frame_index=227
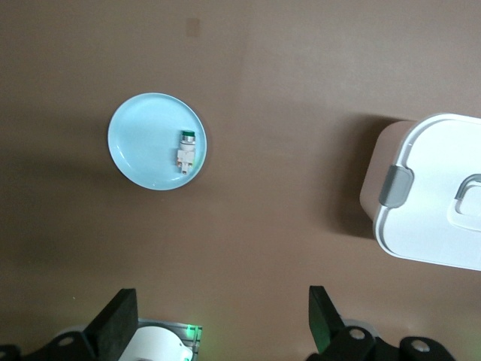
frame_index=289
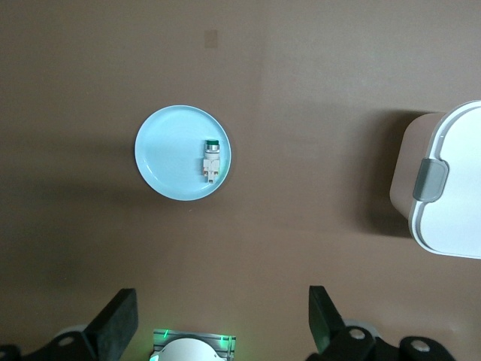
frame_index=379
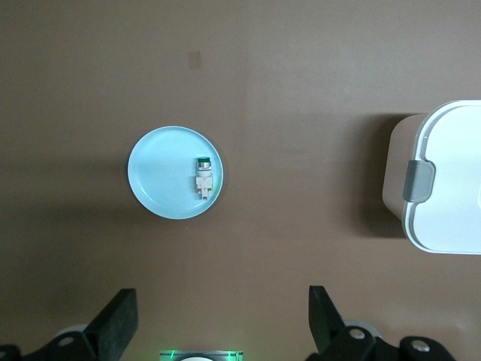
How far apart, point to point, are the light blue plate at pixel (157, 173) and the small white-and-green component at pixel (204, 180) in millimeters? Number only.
102

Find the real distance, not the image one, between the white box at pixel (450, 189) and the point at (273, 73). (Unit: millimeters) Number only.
352

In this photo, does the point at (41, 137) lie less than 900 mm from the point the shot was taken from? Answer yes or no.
Yes

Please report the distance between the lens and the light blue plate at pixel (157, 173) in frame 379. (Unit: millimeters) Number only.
579

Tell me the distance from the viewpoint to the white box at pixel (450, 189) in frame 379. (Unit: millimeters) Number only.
441

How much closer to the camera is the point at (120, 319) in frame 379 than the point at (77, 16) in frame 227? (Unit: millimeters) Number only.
369

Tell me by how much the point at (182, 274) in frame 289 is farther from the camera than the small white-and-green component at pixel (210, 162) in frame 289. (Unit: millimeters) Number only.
107

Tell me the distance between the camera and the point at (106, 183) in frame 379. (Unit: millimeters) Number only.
587

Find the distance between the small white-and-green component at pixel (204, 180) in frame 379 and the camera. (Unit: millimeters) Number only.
551

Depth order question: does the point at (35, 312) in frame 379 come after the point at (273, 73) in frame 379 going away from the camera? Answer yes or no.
Yes

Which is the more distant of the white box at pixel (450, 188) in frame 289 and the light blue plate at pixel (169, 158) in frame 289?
light blue plate

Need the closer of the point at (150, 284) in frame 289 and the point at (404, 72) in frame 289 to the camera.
point at (404, 72) in frame 289

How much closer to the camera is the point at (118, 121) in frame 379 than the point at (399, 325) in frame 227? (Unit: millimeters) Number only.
153

